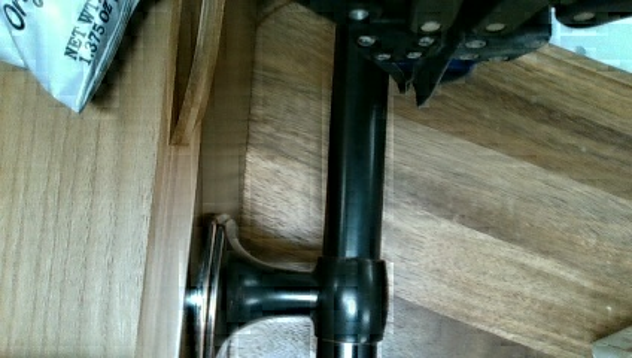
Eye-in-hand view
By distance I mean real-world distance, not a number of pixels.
Q1. How far does pixel column 288, row 124 sit from pixel column 164, row 102? Answer in a sentence.
A1. I'd say 7.4 centimetres.

Q2. Camera distance of pixel column 434, row 169? Tell me briefly.
A2. Approximately 23.1 centimetres.

Q3. Measure how far pixel column 272, row 145 and pixel column 434, row 169 are from each other. Answer in a sentence.
A3. That's roughly 8.2 centimetres.

Q4. Figure out whether pixel column 46, row 260 or pixel column 288, row 124 is nearer the camera. Tell me briefly.
A4. Pixel column 46, row 260.

